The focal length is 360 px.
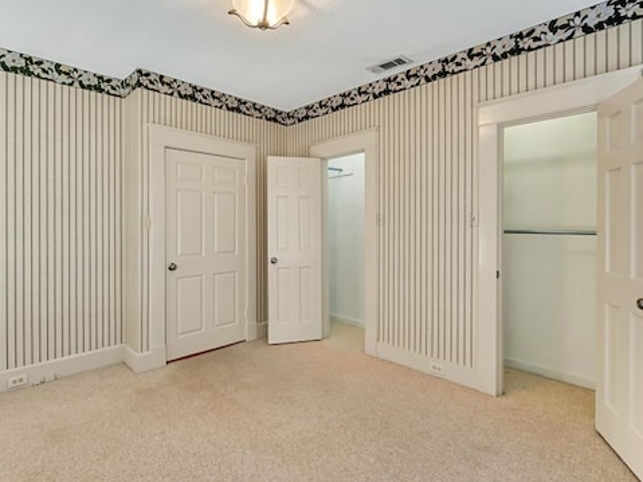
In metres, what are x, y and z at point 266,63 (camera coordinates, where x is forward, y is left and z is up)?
(2.95, 0.48, 1.51)

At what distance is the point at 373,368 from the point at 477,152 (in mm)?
2014

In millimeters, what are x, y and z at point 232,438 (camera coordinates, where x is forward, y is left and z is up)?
(2135, 540, -1177)

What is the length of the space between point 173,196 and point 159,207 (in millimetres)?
186

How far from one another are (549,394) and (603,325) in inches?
35.2

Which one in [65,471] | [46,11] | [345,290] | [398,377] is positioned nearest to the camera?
[65,471]

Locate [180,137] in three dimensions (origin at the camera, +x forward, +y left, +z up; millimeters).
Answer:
(3280, 1359, 993)

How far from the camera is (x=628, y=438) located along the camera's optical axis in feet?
6.62

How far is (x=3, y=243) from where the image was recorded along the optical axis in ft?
8.56

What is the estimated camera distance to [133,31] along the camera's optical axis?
238cm

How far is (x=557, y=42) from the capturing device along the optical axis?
2.50m

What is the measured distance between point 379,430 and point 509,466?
69 cm

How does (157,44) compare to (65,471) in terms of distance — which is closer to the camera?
(65,471)

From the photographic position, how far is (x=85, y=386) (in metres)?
2.75

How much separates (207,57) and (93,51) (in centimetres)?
89

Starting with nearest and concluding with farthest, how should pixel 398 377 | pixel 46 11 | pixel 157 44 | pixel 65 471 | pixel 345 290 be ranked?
pixel 65 471 < pixel 46 11 < pixel 157 44 < pixel 398 377 < pixel 345 290

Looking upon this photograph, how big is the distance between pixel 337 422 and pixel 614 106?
2477mm

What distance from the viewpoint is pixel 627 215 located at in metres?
2.01

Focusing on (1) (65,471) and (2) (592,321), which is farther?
(2) (592,321)

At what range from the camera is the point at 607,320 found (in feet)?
7.37

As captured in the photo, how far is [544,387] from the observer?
118 inches

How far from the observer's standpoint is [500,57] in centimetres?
273

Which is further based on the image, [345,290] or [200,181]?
[345,290]
